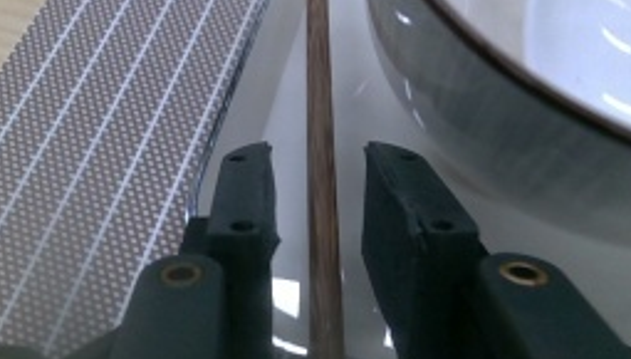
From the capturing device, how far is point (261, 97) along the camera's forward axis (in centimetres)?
14.6

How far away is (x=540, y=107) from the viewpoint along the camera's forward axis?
73mm

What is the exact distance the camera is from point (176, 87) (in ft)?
0.484

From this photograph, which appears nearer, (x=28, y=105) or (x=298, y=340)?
(x=298, y=340)

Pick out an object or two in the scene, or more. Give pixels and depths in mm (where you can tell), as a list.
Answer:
- grey-white bowl (491,92): 77 mm
- single brown chopstick (317,8)
- clear plate (285,112)

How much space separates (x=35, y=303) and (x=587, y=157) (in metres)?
0.114

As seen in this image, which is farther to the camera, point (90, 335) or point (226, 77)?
point (226, 77)

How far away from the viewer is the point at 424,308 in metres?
0.077

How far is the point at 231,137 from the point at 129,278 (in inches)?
1.74

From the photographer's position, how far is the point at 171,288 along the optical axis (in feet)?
0.220

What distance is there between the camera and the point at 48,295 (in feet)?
0.392

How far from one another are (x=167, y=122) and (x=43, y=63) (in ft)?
0.143

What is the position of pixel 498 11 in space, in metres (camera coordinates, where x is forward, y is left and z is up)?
(0.125, -0.042, 0.039)

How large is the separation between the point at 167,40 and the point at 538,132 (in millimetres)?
114

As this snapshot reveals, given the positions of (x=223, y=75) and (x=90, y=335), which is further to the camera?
(x=223, y=75)

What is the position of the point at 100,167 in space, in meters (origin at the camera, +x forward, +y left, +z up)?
(0.135, 0.056, 0.003)

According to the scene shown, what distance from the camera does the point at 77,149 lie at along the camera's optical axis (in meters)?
0.137

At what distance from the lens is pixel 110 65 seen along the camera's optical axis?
0.150m
